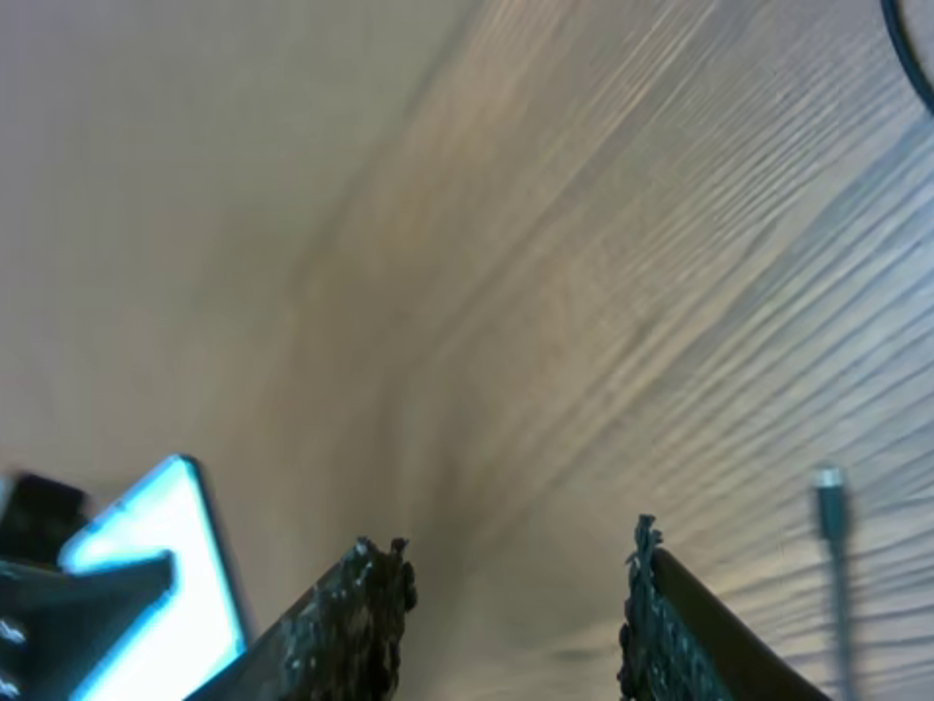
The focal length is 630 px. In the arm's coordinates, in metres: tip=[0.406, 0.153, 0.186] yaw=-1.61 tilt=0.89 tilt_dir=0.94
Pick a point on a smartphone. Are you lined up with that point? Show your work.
Smartphone: at (187, 635)
Going straight down, the gripper lands at: (903, 451)
Gap right in the picture ~ -0.191 m
Gap up in the picture ~ -0.074 m
Picture right, in the arm's axes = (cos(yaw), sin(yaw)) = (cos(-1.61), sin(-1.61)) = (-0.039, -0.999)
Picture up, in the arm's axes = (-sin(yaw), cos(yaw)) = (0.999, -0.039)
Move = gap right * picture right + gap up * picture up = -0.191 * (-0.039, -0.999) + (-0.074) * (0.999, -0.039) = (-0.066, 0.194) m
Goal = tip + move = (0.406, 0.153) + (-0.066, 0.194) = (0.340, 0.347) m
Distance to move = sqrt((-0.066)**2 + 0.194**2) = 0.205 m
Lined up (within 0.02 m)? 0.205 >= 0.02, so no
